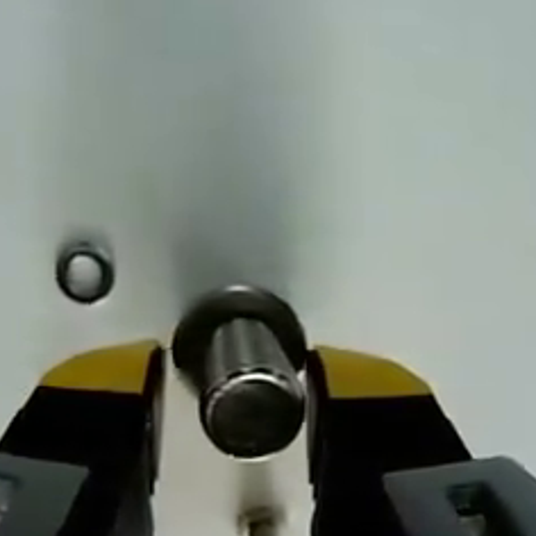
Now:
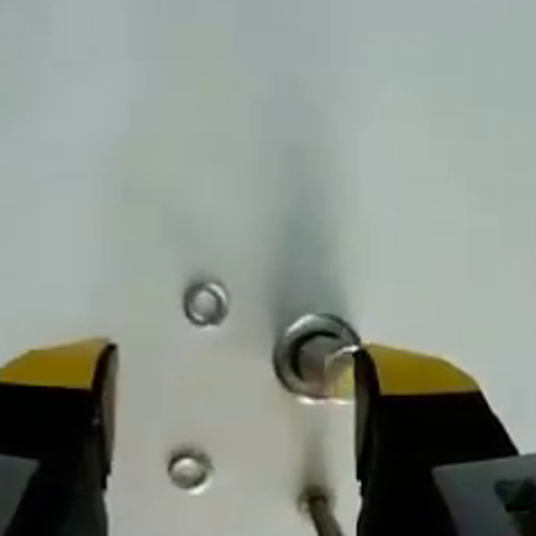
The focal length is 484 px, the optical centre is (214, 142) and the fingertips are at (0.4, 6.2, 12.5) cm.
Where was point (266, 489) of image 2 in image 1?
[208, 506]
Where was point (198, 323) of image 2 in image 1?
[79, 297]
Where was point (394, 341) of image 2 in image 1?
[344, 340]
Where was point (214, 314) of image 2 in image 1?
[101, 286]
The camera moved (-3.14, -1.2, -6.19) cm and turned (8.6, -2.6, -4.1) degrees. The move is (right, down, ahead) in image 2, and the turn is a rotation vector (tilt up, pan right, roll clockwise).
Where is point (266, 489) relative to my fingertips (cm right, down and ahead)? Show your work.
Match in image 1: (208, 506)
Lens distortion: noticeable, but triangulation still works here
Corrected for the turn = (208, 506) rotated by (-8.6, 2.6, 4.1) degrees = (198, 634)
Parallax in y = 634 − 489 = 145 px
Pixels from centre = 634 − 142 = 492 px
Depth = (focal length × move down − pixels from centre × move ahead) / parallax = (484 × (-1.2) − 492 × (-6.19)) / 145 = (-580.8 − (-3045.48)) / 145 = 2464.68 / 145 = 17.0 cm
Right of the camera ≈ 2.3 cm
Down from the camera ≈ 15.1 cm
From the fingertips = (right, down, depth) − fingertips = (2.3, 15.1, 17.0) − (0.4, 6.2, 12.5) = (1.9, 8.9, 4.5) cm
Between the fingers? no
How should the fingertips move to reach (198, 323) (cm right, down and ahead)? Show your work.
Match in image 1: (79, 297)
Lens distortion: noticeable, but triangulation still works here
Corrected for the turn = (79, 297) rotated by (-8.6, 2.6, 4.1) degrees = (81, 369)
Parallax in x = 81 − 198 = -117 px
Pixels from centre = 81 − 214 = -133 px
Depth = (focal length × move right − pixels from centre × move ahead) / parallax = (484 × (-3.14) − (-133) × (-6.19)) / (-117) = (-1519.76 − 823.27) / (-117) = -2343.03 / (-117) = 20.0 cm
Right of the camera ≈ -0.7 cm
Down from the camera ≈ 7.9 cm
From the fingertips = (right, down, depth) − fingertips = (-0.7, 7.9, 20.0) − (0.4, 6.2, 12.5) = (-1.1, 1.7, 7.5) cm
Between the fingers? no
